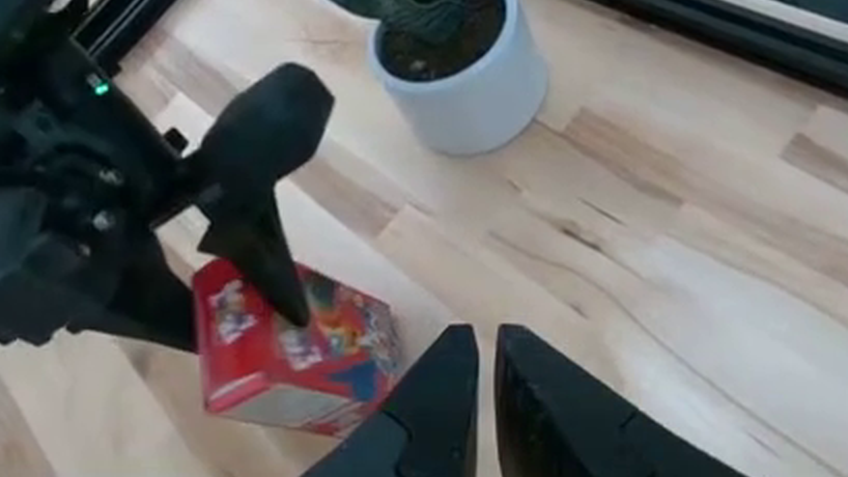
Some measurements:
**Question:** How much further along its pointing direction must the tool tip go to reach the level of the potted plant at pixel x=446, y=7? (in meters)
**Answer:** 0.30 meters

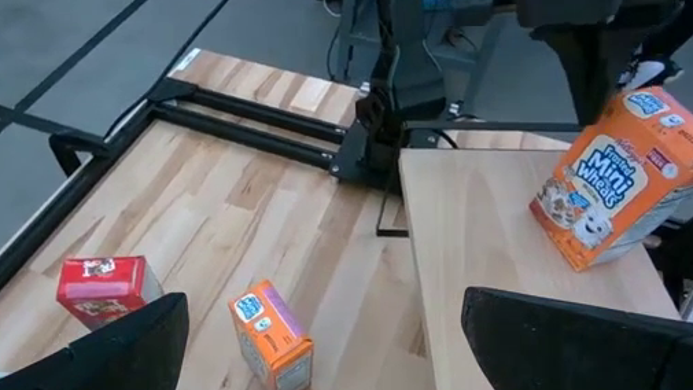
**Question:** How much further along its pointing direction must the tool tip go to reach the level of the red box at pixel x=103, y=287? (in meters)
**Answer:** 0.25 meters

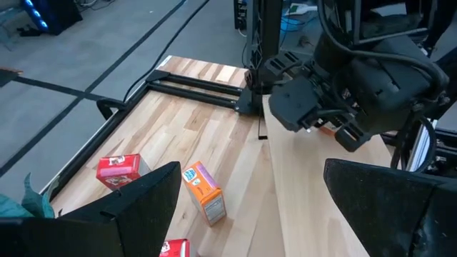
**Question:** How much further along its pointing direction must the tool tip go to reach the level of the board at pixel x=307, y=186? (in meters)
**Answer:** 0.20 meters

